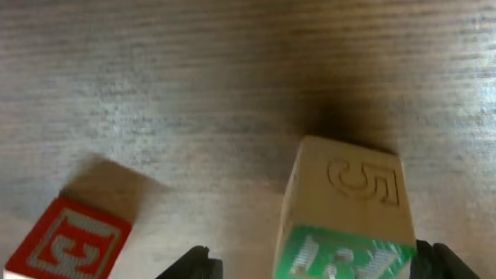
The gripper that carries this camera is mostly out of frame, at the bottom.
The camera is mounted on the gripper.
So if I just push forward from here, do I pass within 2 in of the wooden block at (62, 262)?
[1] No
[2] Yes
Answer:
[1]
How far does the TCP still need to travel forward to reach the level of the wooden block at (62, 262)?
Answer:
1.8 cm
